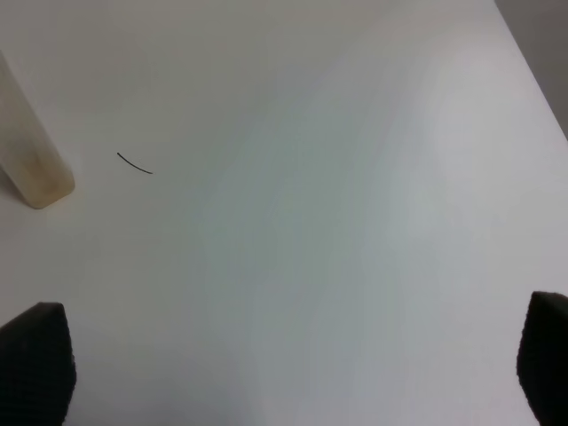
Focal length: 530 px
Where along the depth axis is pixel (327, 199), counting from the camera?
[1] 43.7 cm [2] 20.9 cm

1

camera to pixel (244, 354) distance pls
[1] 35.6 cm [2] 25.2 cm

1

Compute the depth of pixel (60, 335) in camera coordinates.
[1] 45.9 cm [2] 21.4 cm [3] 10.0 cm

3

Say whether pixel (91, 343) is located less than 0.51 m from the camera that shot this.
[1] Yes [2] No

1

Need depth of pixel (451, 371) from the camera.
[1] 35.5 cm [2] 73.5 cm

1

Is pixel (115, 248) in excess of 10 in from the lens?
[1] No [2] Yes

2

